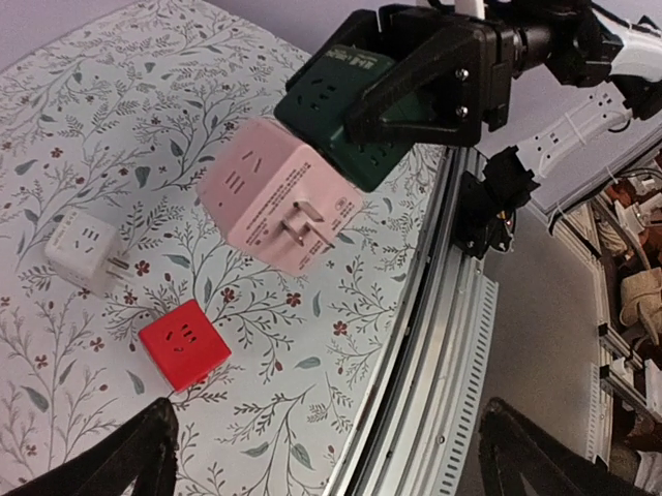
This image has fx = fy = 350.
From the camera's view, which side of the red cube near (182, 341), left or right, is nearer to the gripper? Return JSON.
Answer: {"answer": "right"}
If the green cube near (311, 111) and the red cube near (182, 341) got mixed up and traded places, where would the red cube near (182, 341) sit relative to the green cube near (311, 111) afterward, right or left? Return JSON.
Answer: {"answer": "right"}
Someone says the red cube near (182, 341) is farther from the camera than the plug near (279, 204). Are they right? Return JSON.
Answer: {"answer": "yes"}
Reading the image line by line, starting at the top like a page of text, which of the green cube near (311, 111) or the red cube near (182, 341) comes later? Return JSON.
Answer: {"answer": "the red cube"}
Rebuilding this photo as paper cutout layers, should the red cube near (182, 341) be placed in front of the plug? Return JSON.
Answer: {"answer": "no"}
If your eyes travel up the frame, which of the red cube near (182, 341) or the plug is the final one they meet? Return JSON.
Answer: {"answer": "the plug"}
